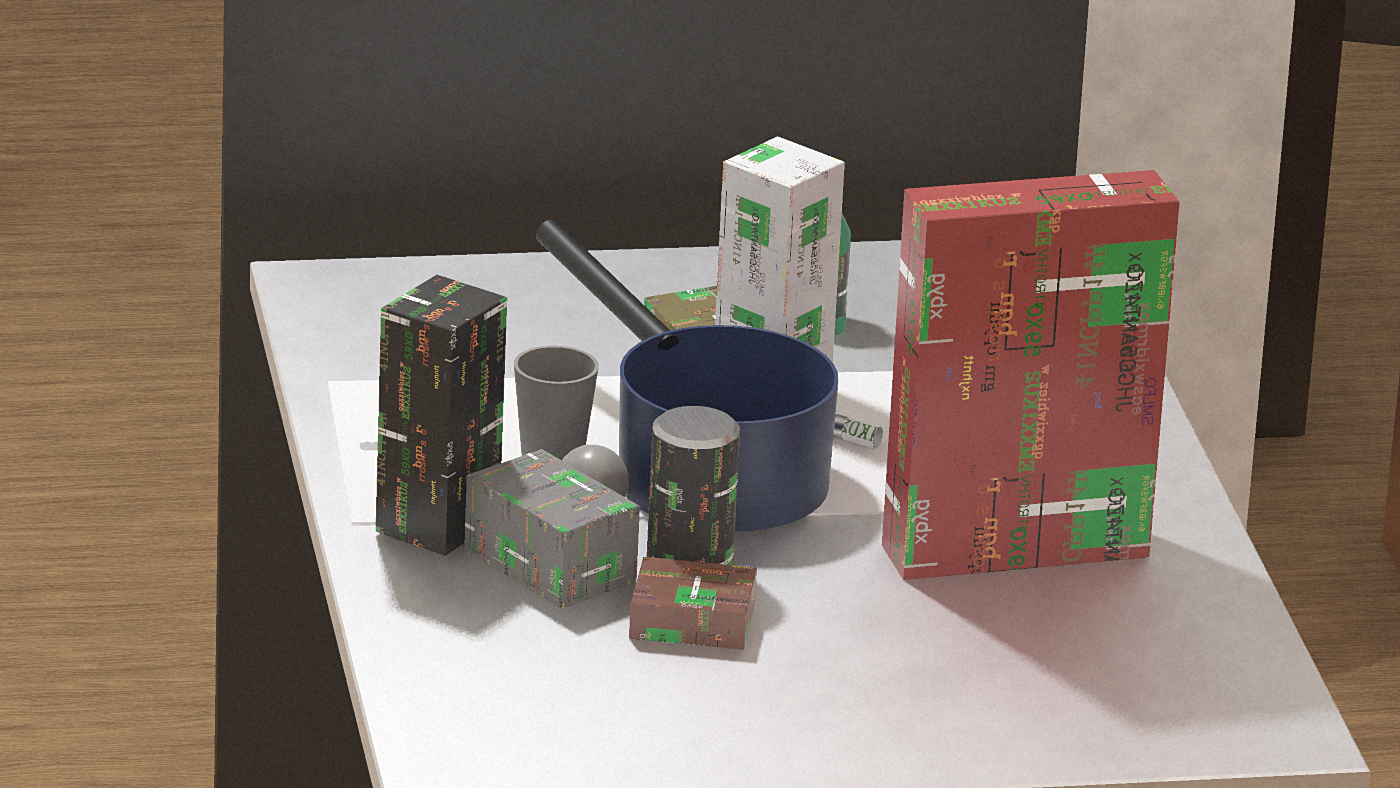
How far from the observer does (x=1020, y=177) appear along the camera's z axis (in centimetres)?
564.3

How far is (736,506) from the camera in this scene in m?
5.019

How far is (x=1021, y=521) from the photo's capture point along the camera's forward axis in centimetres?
497.9

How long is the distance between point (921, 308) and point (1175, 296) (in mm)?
1385

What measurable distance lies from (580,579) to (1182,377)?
1472 mm

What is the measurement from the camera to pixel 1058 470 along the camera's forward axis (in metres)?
4.968

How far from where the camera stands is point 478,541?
16.304ft

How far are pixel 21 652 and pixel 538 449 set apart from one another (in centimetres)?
148.1

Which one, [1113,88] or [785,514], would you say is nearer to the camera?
[785,514]

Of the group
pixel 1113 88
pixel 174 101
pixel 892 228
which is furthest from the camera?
pixel 174 101

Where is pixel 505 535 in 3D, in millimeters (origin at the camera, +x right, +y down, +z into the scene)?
(-147, 107, 4940)

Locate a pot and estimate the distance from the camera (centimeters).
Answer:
(729, 380), 515.2 centimeters

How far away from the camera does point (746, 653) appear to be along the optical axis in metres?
4.861

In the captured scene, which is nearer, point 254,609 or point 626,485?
point 626,485

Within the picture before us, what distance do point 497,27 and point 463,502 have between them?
653mm

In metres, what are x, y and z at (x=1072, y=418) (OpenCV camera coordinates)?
(0.282, 0.019, 4.950)

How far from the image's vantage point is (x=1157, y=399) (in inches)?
195.40

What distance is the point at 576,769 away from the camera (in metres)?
4.696
